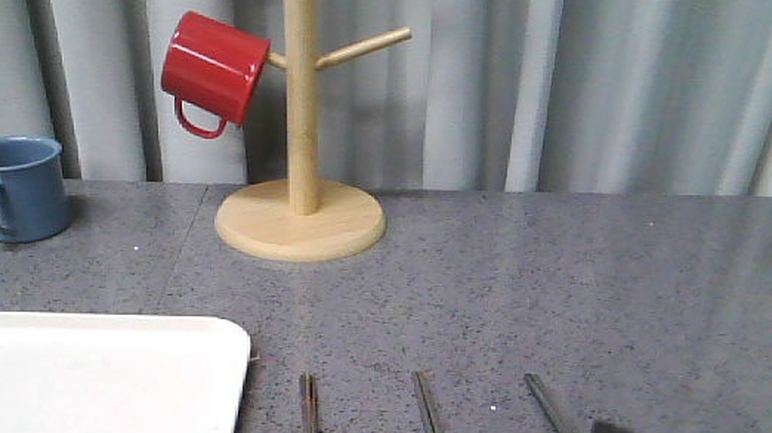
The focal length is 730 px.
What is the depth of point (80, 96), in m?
0.679
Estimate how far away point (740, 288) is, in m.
0.577
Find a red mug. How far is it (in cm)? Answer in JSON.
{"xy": [215, 62], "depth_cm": 55.5}
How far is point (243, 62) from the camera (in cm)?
55.9
